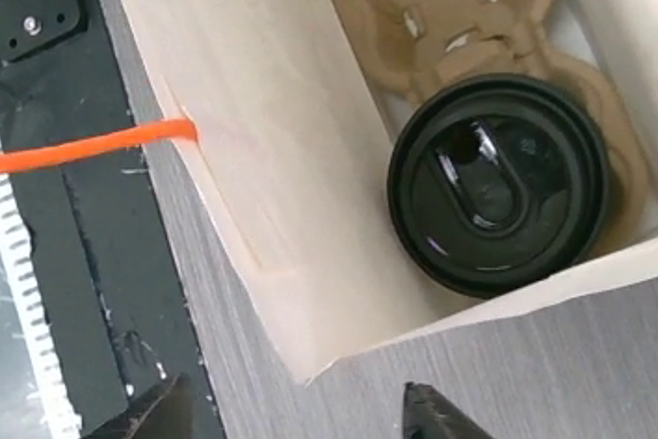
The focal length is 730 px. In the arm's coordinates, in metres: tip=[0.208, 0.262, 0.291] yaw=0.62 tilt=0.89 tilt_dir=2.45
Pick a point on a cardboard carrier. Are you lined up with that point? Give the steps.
Cardboard carrier: at (233, 32)
Going straight down, the gripper lands at: (447, 330)
Offset right in the picture ≈ -0.045 m
Offset up in the picture ≈ 0.104 m
Picture right, in the arm's axes = (cos(yaw), sin(yaw)) = (cos(0.62), sin(0.62)) = (0.814, 0.581)
Picture up, in the arm's axes = (-sin(yaw), cos(yaw)) = (-0.581, 0.814)
Move = offset right * picture right + offset up * picture up = -0.045 * (0.814, 0.581) + 0.104 * (-0.581, 0.814) = (-0.097, 0.059) m
Goal = tip + move = (0.208, 0.262) + (-0.097, 0.059) = (0.111, 0.321) m
Length of the move = sqrt((-0.097)^2 + 0.059^2) = 0.114 m
Lined up (within 0.02 m)? 0.114 >= 0.02, so no
